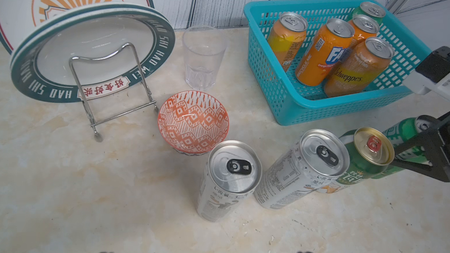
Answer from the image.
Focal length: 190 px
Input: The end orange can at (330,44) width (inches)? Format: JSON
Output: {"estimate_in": 2.3}
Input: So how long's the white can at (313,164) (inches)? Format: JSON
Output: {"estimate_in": 5.4}
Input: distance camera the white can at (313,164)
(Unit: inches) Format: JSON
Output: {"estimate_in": 7.9}
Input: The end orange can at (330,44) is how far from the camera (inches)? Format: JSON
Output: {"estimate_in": 14.1}
